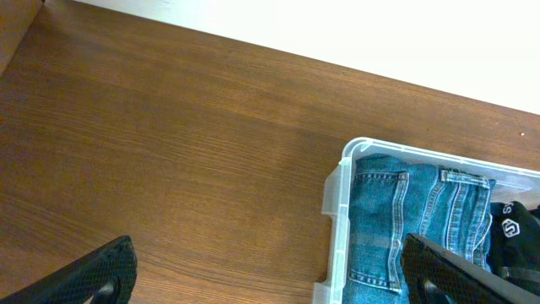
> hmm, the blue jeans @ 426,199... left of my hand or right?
right
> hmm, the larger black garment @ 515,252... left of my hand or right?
right
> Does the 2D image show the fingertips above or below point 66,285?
above
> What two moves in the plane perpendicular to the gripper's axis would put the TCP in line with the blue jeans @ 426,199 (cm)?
19.7 right; 13.2 down
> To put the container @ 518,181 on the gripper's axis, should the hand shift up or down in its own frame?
down
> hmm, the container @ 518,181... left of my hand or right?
right
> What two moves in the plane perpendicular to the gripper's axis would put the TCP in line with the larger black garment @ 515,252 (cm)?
31.4 right; 19.6 down
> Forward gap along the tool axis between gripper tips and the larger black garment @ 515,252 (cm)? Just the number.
18.6
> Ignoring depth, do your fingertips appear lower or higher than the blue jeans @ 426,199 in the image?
lower
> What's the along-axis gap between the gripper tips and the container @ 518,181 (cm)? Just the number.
24.1
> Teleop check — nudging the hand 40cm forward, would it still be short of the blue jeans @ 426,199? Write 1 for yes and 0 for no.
0
